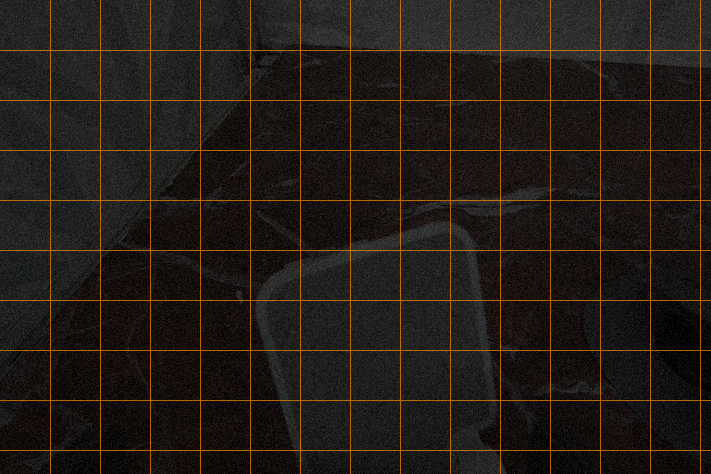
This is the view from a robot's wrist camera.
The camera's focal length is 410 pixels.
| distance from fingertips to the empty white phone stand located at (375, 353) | 3.2 cm |
